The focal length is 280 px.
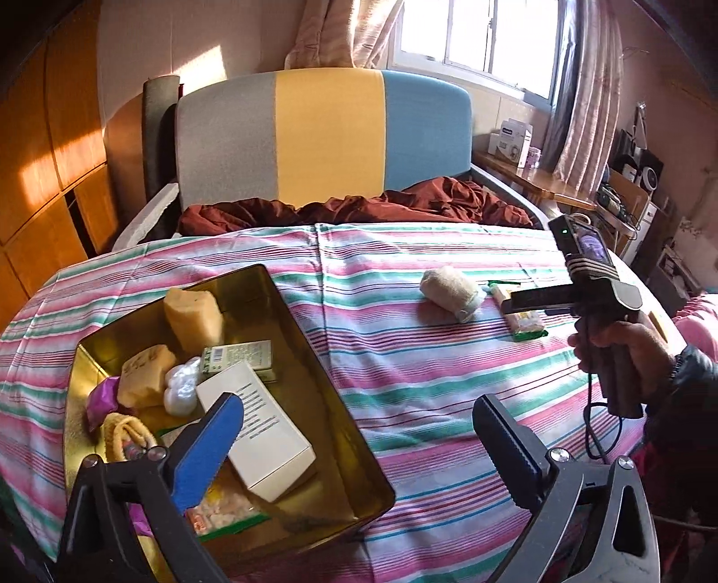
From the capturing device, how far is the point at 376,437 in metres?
0.224

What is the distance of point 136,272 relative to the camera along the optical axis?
1.214 feet

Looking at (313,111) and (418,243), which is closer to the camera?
(418,243)

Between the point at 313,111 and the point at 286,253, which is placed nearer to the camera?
the point at 286,253

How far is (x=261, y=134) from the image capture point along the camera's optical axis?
739 mm

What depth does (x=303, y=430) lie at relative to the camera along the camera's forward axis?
0.726 feet

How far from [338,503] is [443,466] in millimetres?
92

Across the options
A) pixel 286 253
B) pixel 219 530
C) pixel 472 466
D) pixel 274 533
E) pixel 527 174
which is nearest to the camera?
pixel 219 530

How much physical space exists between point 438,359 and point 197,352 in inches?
10.27

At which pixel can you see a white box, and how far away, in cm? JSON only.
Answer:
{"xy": [256, 431], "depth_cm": 16.3}

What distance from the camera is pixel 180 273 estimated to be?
362 mm

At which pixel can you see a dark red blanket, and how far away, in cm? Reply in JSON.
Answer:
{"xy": [359, 206], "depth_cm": 48.3}

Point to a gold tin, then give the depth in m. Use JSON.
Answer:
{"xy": [314, 363], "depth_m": 0.225}

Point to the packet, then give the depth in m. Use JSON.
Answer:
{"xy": [523, 319], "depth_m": 0.311}

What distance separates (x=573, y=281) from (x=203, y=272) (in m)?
0.461

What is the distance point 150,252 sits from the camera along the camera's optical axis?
1.332 feet

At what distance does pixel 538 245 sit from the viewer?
19.87 inches

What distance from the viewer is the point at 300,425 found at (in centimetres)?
22.4

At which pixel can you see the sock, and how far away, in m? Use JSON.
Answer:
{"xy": [451, 292], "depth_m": 0.310}

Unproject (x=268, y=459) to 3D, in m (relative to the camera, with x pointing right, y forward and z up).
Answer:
(-0.055, 0.148, -0.091)

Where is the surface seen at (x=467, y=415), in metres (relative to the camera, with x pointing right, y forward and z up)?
(0.104, 0.234, -0.096)

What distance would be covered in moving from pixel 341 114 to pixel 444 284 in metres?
0.794
